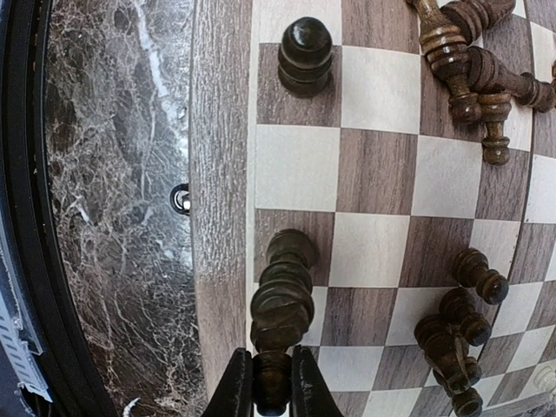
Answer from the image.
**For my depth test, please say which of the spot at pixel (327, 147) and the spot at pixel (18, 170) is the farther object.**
Of the spot at pixel (327, 147) and the spot at pixel (18, 170), the more distant from the viewpoint is the spot at pixel (18, 170).

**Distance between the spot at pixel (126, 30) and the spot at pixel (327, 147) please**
Measured point to point, the spot at pixel (126, 30) and the spot at pixel (327, 147) are 11.7 centimetres apart.

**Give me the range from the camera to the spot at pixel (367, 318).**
The spot at pixel (367, 318) lies at roughly 11.6 centimetres from the camera.

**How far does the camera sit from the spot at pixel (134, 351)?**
Looking through the camera, the spot at pixel (134, 351) is about 16.4 centimetres away.

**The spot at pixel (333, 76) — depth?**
Measured from the camera, the spot at pixel (333, 76) is 9.7 centimetres away.

